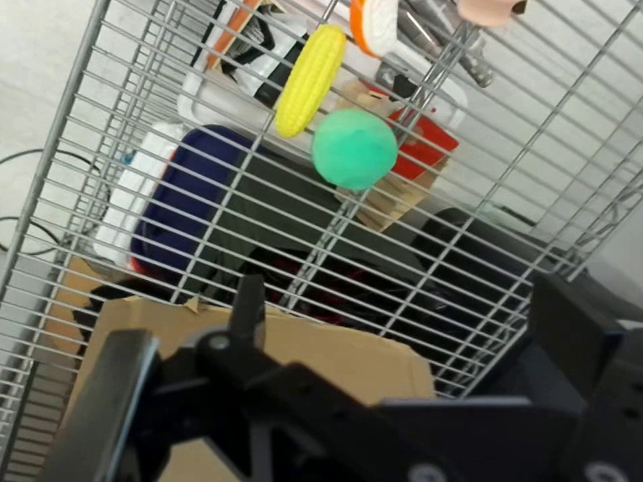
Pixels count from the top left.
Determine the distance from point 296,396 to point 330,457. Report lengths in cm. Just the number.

1.3

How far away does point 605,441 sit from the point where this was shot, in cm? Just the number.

7.5

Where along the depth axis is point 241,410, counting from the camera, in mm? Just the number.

101

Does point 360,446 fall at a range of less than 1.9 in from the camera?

No.

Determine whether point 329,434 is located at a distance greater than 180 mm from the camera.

No.

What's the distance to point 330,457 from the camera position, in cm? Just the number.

7.7

